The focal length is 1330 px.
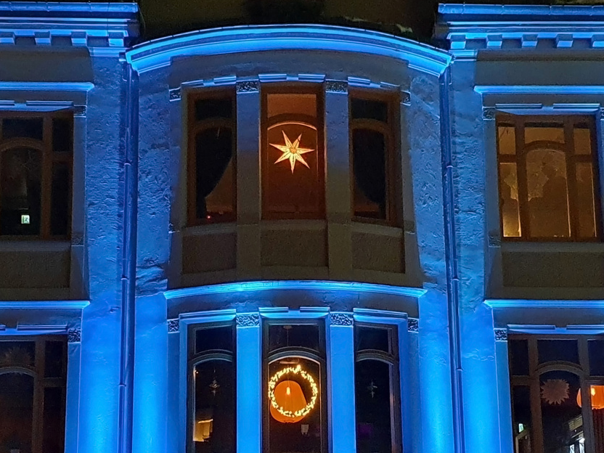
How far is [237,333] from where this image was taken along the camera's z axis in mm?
18053

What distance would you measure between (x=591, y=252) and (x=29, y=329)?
8.07 m

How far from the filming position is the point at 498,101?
64.9ft

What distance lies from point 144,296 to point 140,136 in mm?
2391

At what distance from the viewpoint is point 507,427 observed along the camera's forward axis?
18584mm

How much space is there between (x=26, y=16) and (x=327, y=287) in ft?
19.6

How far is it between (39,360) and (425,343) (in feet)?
17.7

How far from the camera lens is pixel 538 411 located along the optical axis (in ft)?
61.8

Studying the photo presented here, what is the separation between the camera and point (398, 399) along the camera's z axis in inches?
722

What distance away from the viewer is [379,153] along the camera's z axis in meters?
19.2

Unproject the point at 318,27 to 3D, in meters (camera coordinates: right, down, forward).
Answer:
(0.23, -2.81, 18.79)

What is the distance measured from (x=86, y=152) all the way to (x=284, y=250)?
3344 mm

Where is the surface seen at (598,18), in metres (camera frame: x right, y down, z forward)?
(4.40, -3.09, 19.81)

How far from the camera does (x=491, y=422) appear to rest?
18.6 metres

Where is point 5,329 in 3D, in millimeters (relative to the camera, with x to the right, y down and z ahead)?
(-4133, 1441, 18570)

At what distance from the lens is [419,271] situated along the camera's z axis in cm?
1871

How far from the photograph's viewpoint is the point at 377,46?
19098 mm

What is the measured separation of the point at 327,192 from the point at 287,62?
78.2 inches
